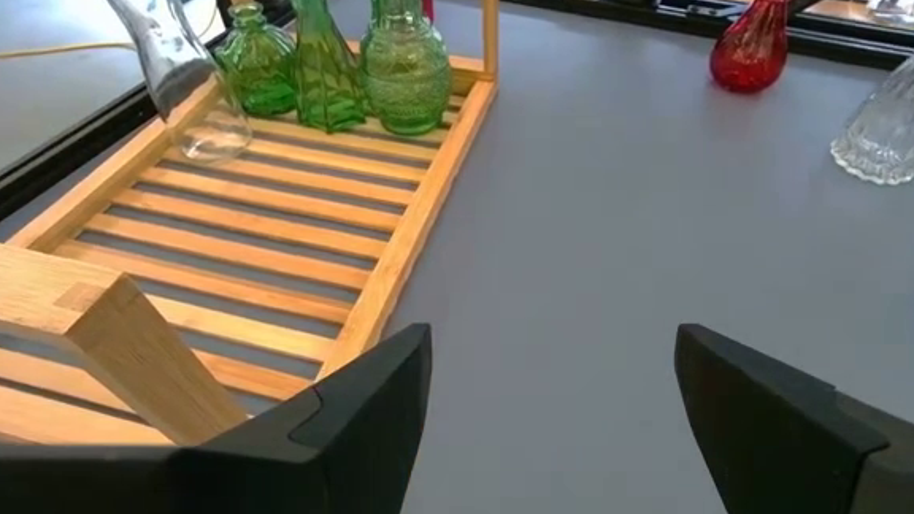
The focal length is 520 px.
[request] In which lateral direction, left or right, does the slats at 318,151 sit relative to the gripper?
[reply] left
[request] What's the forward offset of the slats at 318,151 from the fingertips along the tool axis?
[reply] 321mm
